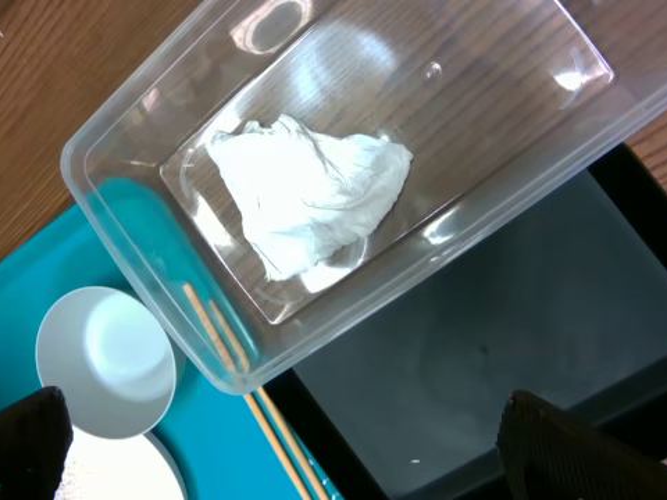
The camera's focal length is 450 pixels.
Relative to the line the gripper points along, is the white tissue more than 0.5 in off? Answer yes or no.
Yes.
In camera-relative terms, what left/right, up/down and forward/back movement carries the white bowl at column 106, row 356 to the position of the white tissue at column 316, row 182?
6.9 in right / 5.4 in up / 3.2 in back.
